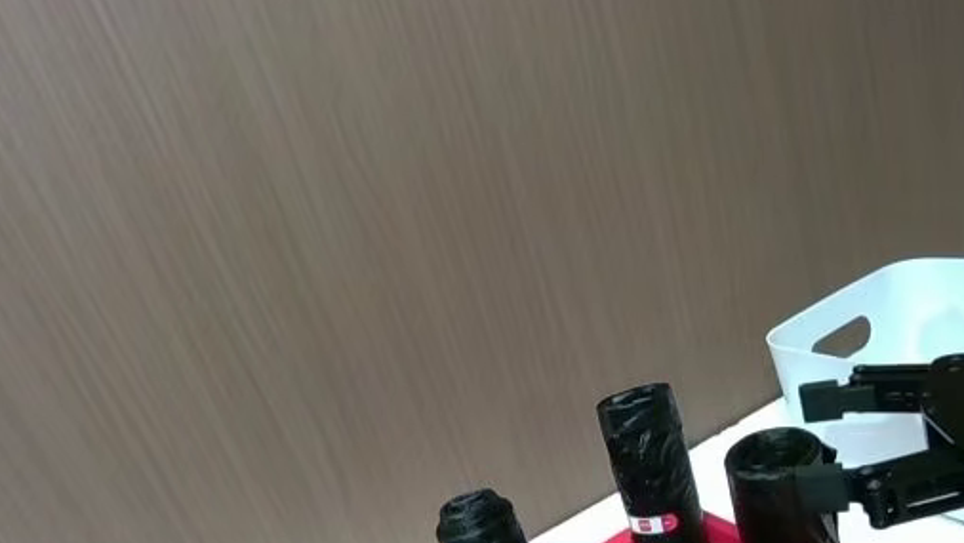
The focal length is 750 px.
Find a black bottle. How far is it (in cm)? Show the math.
Pixel: (639, 420)
Endpoints: (632, 530), (700, 512)
Apparent size = sqrt((700 - 632)^2 + (530 - 512)^2) = 70 px
Real size: about 4.2 cm
Distance from the camera = focal length * real size / apparent size = 750 * 4.2 / 70 = 45.0 cm
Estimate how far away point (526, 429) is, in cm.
61.3
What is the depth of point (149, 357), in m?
0.48
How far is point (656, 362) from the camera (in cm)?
65.9
